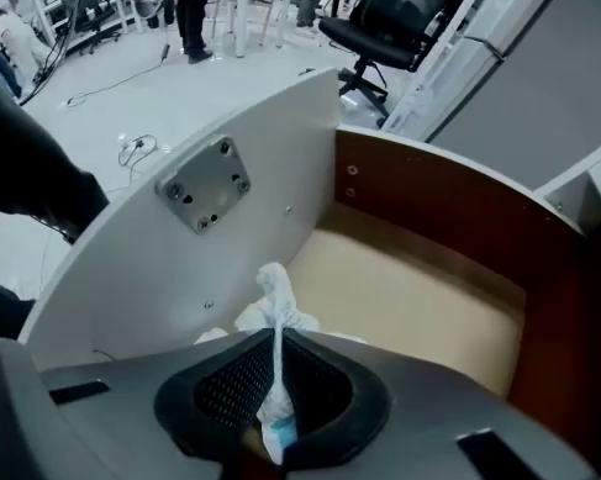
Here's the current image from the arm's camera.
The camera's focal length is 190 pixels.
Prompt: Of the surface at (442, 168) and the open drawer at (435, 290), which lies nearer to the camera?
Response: the surface at (442, 168)

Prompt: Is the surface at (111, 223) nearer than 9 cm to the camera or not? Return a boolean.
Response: true

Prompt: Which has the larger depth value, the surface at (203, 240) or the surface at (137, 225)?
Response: the surface at (203, 240)

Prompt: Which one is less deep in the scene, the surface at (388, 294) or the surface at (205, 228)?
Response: the surface at (205, 228)

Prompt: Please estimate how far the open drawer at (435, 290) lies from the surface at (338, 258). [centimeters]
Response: 10.5 cm

